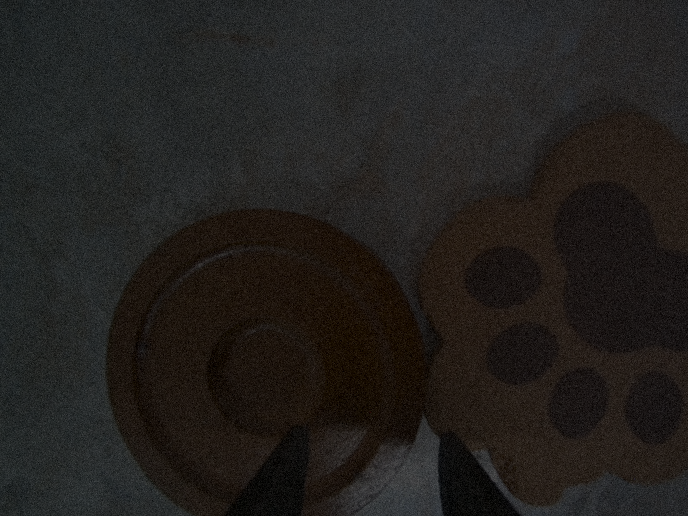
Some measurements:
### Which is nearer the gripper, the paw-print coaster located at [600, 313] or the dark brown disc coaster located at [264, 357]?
The dark brown disc coaster.

